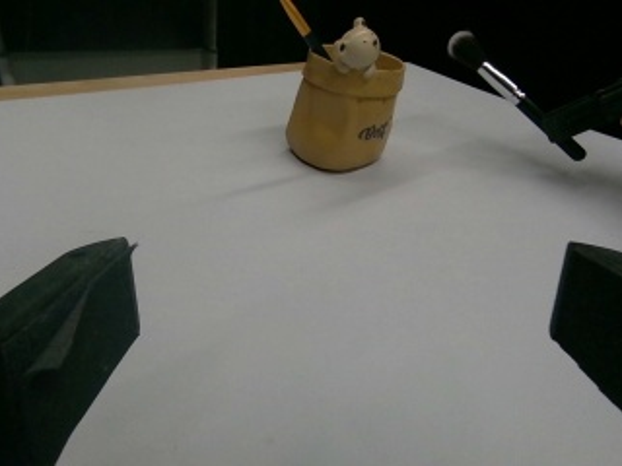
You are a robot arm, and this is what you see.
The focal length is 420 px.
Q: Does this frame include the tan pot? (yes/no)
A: yes
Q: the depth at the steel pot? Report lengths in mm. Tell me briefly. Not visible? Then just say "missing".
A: missing
